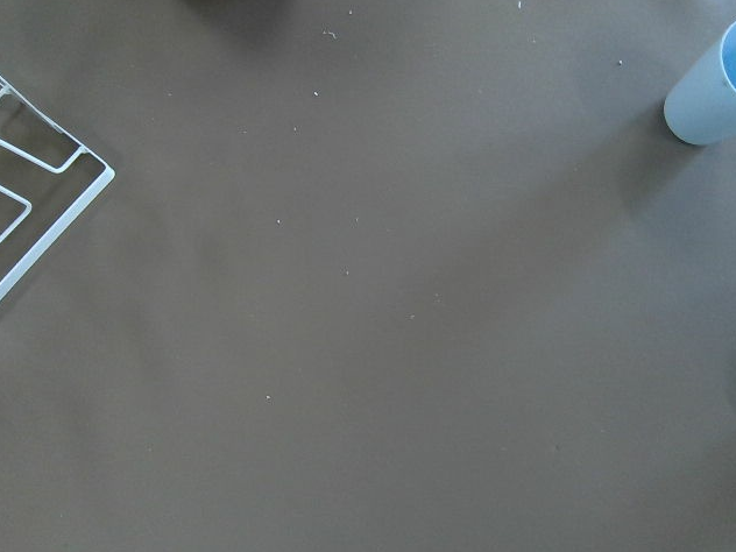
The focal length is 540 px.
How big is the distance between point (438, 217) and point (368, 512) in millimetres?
225

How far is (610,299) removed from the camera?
1.395 feet

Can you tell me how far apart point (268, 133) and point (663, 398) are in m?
0.369

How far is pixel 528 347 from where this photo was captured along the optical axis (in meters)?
0.413

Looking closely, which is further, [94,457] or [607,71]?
[607,71]

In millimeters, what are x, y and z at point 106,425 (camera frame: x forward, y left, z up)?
(379, 183, -105)

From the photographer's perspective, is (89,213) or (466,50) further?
(466,50)

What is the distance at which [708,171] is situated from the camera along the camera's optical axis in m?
0.452

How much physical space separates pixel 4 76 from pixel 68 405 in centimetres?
26.0

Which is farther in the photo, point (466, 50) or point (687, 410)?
point (466, 50)

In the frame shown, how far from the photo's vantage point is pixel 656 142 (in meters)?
0.453

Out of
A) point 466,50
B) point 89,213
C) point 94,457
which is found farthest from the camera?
point 466,50

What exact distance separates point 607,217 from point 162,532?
1.337 ft

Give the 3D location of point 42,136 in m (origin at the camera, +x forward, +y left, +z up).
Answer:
(0.412, 0.248, 0.106)

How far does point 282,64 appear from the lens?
0.439m

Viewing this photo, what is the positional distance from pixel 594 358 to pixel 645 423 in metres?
0.061

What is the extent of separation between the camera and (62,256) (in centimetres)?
39.8

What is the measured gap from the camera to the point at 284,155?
1.395 ft

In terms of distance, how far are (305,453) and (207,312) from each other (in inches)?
4.90

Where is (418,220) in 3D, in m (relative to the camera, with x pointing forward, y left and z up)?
(0.424, -0.040, 0.043)

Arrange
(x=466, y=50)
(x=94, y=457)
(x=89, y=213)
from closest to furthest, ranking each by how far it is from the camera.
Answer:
(x=94, y=457) → (x=89, y=213) → (x=466, y=50)

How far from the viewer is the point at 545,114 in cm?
45.0

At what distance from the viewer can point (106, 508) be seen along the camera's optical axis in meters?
0.370
